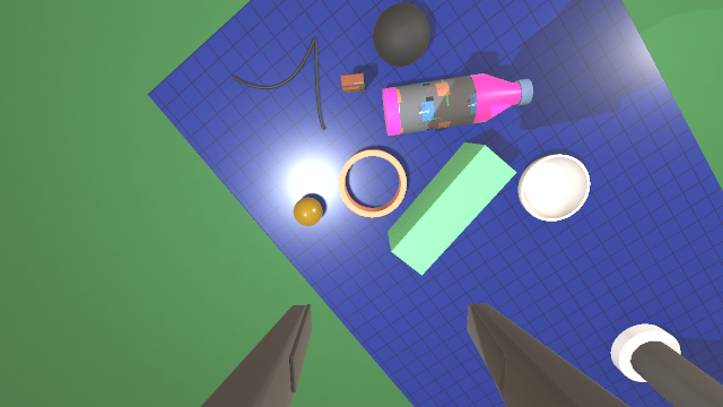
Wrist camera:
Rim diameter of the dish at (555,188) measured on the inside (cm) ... 8.3 cm
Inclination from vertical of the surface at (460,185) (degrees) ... 89 deg
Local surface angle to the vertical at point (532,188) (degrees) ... 90 deg
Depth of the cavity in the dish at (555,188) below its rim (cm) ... 2.5 cm
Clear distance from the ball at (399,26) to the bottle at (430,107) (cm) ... 2.2 cm
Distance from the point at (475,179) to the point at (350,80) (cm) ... 18.1 cm
